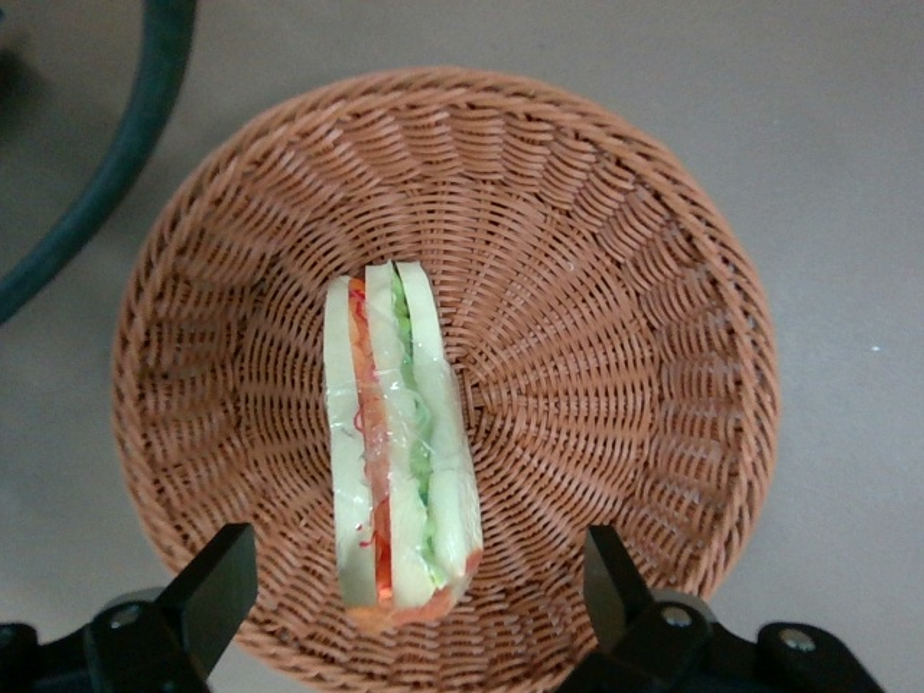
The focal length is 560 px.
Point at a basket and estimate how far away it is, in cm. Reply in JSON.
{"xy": [604, 318], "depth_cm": 27.6}
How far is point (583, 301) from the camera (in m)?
0.28
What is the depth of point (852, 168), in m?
0.27
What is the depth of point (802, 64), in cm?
26.6
